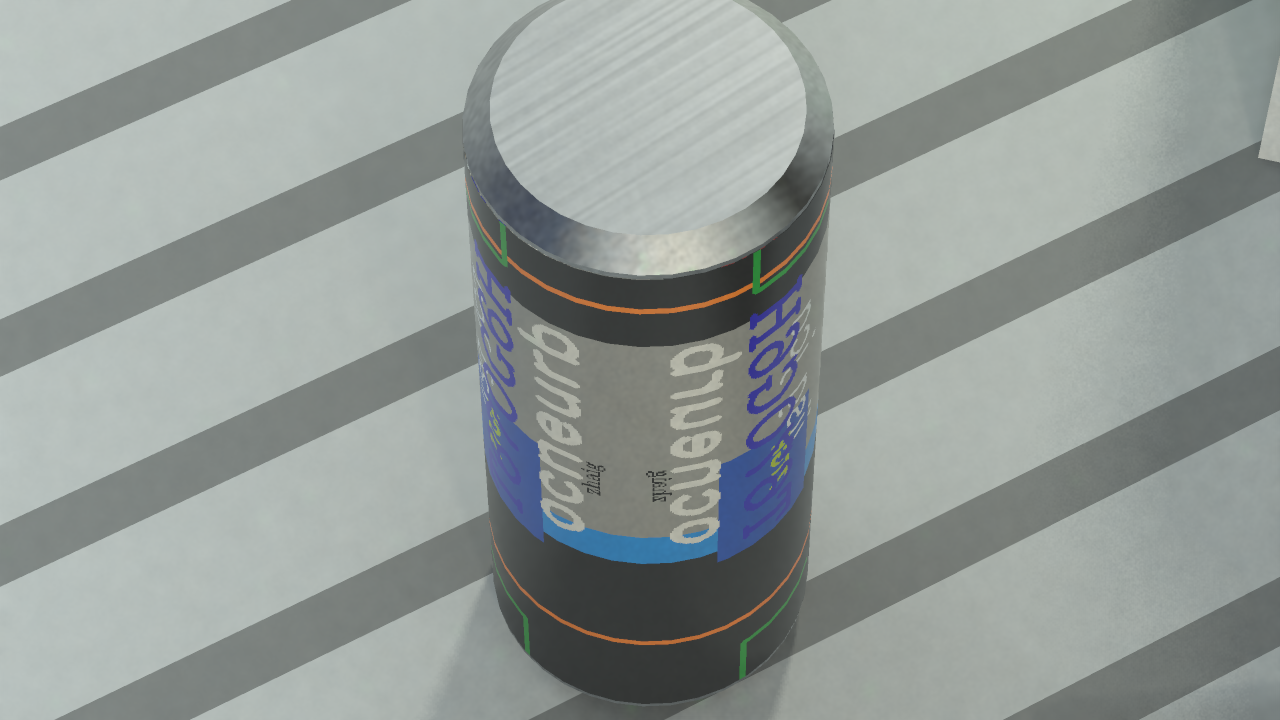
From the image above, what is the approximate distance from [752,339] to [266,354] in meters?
0.15

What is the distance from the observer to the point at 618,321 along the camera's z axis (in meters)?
0.56

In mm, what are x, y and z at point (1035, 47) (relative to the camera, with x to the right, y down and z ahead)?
(73, -58, 736)

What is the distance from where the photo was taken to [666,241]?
0.55m

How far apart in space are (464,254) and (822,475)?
0.257ft

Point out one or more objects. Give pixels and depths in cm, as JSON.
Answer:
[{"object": "can", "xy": [649, 335], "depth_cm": 56.3}]

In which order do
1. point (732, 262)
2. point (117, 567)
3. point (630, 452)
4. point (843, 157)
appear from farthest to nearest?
1. point (843, 157)
2. point (117, 567)
3. point (630, 452)
4. point (732, 262)

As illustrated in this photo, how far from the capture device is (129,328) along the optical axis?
0.70 m

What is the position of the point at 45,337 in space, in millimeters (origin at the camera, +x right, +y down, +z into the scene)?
(-105, -4, 701)

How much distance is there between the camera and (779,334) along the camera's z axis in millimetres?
577

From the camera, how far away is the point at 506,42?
0.57 meters

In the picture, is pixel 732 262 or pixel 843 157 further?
pixel 843 157

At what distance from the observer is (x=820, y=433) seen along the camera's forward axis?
27.15 inches

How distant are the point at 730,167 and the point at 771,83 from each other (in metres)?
0.02

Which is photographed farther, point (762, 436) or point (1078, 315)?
point (1078, 315)

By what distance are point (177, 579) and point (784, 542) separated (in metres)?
0.11

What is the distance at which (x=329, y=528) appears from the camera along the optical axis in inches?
26.75

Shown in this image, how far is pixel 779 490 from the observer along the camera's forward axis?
24.25 inches
